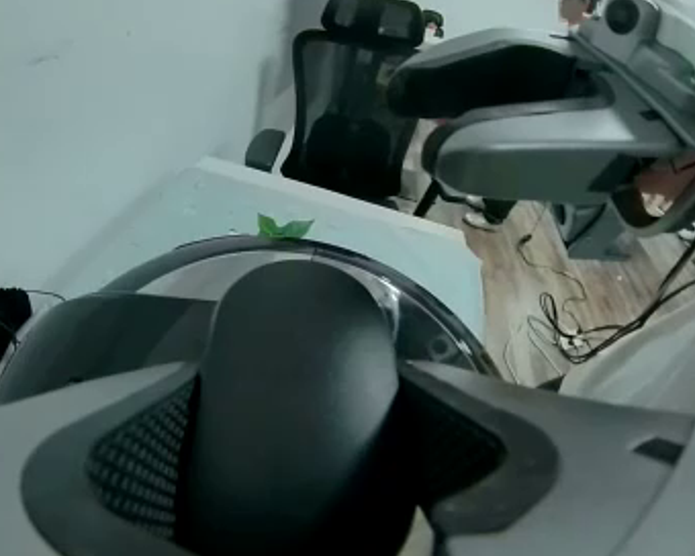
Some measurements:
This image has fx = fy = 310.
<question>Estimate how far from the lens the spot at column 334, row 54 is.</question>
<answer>87.4 cm.</answer>
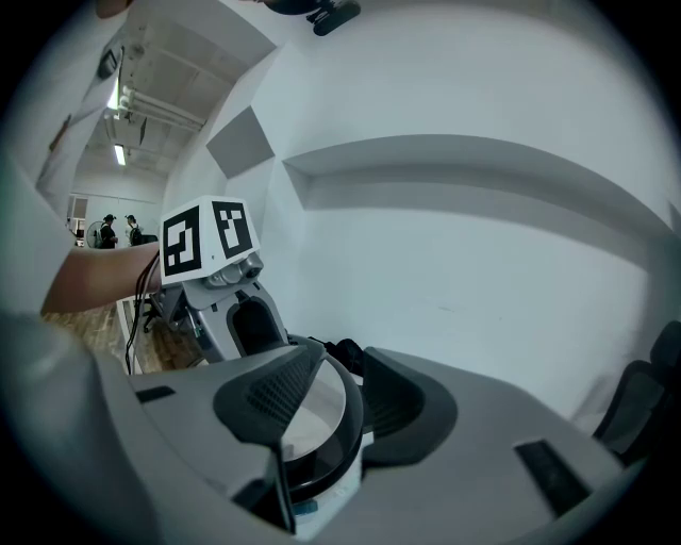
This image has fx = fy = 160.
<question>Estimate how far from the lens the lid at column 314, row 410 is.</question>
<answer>14.0 cm.</answer>
